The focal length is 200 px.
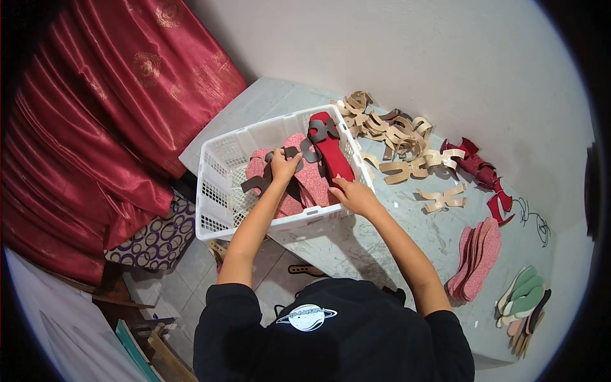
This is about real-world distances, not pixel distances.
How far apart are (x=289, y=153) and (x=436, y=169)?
1.786ft

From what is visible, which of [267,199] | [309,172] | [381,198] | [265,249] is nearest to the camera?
[267,199]

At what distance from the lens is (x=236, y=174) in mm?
730

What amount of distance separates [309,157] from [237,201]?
1.017 feet

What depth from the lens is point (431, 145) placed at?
2.151 feet

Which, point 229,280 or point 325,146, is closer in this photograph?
point 229,280

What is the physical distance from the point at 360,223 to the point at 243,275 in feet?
1.300

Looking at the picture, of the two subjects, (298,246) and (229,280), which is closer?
(229,280)

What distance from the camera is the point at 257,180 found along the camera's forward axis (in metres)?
0.522

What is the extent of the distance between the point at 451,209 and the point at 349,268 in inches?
16.32

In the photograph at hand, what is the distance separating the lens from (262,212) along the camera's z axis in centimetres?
40.4

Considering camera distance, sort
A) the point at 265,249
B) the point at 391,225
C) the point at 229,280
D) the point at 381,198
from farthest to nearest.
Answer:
the point at 265,249, the point at 381,198, the point at 391,225, the point at 229,280

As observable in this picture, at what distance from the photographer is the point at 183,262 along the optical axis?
139.3 centimetres

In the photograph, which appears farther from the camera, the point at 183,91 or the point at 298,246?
the point at 183,91

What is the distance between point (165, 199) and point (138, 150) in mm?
378

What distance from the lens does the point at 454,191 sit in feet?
1.784

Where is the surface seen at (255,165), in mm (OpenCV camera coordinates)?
(-123, -74, 528)

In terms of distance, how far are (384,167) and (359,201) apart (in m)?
0.300

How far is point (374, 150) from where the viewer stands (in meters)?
0.678

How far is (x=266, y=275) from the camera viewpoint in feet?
4.139

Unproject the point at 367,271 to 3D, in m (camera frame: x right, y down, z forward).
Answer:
(0.196, 0.231, 0.513)

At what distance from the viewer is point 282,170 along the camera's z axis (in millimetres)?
472

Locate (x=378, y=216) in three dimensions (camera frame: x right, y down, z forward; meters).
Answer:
(0.158, 0.050, 0.374)
